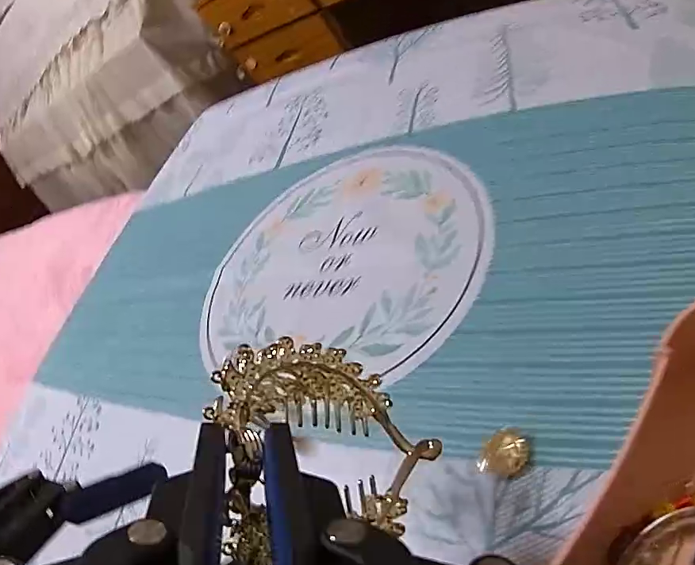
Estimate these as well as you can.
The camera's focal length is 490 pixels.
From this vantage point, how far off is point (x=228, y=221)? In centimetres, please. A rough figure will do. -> Around 40 centimetres.
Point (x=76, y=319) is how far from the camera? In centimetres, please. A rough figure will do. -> Roughly 44 centimetres.
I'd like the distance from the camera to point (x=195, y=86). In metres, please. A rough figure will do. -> Somewhere near 1.30 metres.
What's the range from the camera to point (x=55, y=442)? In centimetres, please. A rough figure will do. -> It's about 33 centimetres away.
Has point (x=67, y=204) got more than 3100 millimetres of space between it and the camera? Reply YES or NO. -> NO.
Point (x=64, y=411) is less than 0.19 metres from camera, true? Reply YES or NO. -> NO.
